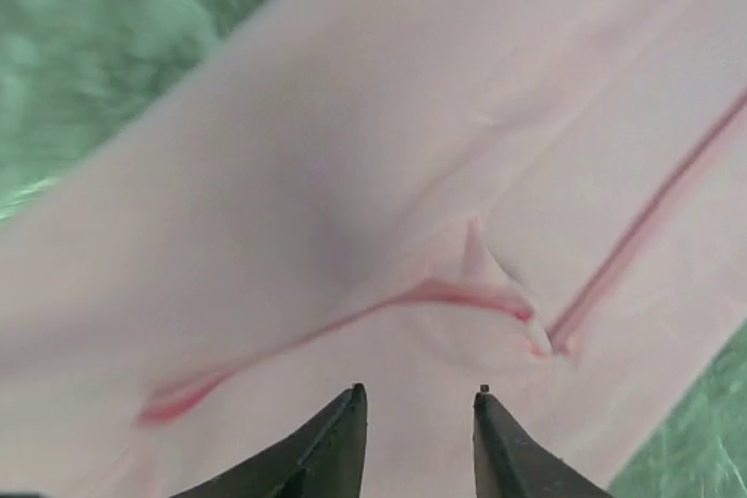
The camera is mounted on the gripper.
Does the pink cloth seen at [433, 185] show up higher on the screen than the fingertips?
Yes.
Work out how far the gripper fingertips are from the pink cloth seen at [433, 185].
4.0 inches.
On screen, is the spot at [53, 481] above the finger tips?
No.
